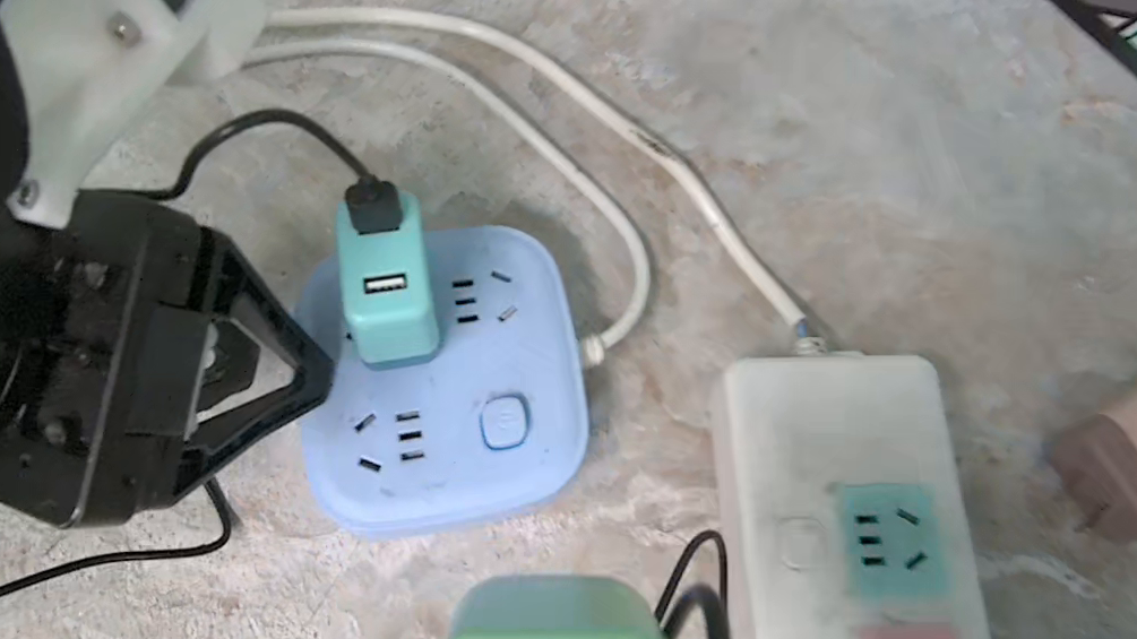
Which side of centre would the teal charger appear on in a copy of this photo wrongly mirrored left-to-right twice, left or right?
Answer: left
For the teal charger to be deleted by the crop, which half of the frame should be trimmed off, right or left?
Answer: left
